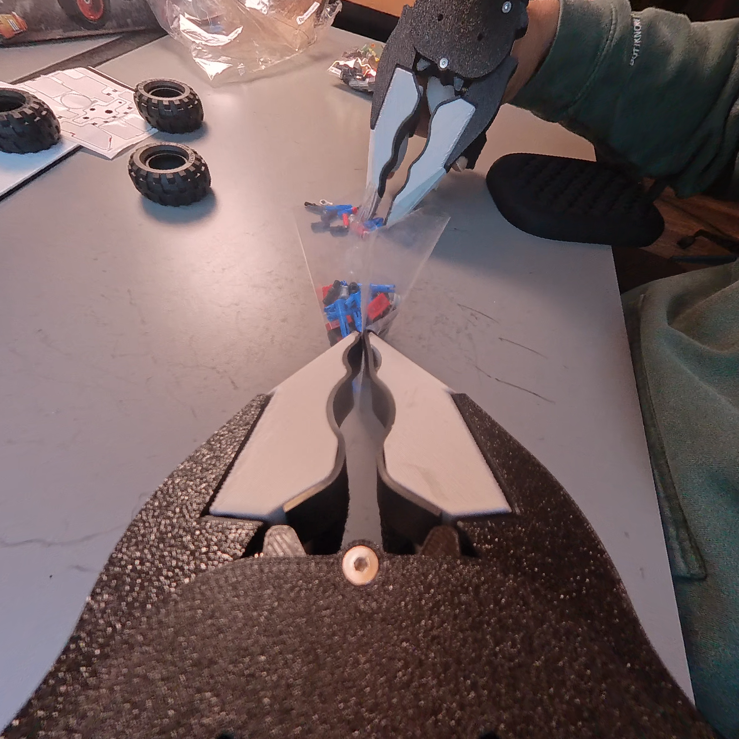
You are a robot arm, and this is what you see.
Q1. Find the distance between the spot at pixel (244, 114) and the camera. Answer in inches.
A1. Roughly 13.2 in.

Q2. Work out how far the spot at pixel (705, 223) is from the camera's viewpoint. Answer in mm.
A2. Its depth is about 1823 mm.

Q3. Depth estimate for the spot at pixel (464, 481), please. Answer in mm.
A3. Approximately 71 mm.

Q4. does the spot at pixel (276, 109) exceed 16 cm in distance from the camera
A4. Yes

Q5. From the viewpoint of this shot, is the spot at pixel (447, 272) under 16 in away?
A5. Yes

